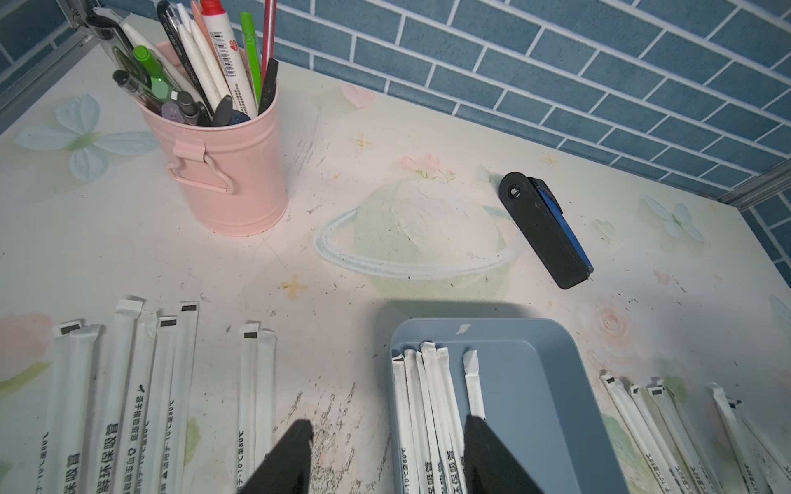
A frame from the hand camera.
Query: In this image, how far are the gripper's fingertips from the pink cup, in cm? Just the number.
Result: 19.8
